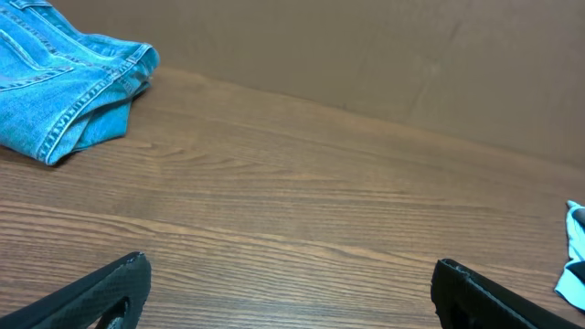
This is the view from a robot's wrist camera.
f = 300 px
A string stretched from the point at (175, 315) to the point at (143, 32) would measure four hundred ninety-six millimetres.
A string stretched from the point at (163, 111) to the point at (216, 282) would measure two hundred eighty-seven millimetres.
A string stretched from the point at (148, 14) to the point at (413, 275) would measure five hundred seventy-two millimetres.
